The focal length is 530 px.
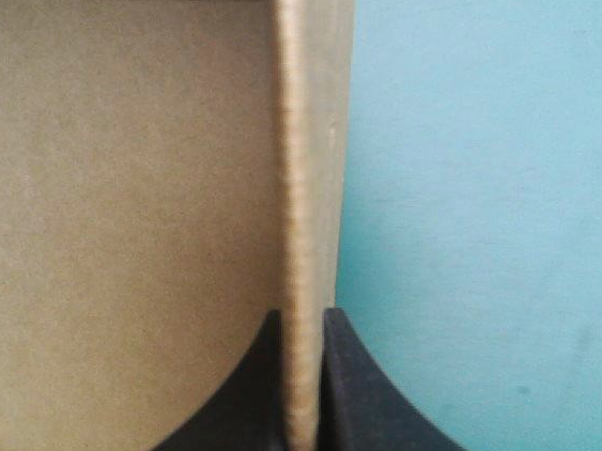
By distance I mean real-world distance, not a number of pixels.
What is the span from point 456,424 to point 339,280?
3.60 inches

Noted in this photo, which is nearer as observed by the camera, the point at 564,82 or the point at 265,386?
the point at 265,386

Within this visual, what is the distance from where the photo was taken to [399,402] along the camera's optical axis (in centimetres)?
8.3

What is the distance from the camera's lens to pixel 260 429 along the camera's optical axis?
74 millimetres

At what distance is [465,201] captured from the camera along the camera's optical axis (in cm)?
26.2

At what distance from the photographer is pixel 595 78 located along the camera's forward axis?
255 millimetres

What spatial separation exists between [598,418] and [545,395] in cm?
2.8

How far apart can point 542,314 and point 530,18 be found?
144mm

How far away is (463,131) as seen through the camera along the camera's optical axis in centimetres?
26.0

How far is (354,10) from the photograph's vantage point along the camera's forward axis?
0.26m

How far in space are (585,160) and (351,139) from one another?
0.372ft

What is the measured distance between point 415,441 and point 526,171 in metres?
0.22

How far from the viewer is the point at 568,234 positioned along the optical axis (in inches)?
10.25

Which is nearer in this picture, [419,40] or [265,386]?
[265,386]

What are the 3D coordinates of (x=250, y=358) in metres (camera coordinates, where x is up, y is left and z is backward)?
(-0.024, 0.009, -0.095)

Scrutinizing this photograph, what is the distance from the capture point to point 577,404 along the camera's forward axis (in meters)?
0.26

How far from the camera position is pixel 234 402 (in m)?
0.08

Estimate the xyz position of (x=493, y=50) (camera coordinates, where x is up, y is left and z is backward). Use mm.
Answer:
(85, -93, -256)

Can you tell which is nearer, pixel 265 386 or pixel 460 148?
pixel 265 386

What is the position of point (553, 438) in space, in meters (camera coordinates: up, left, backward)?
(-0.105, -0.124, -0.265)
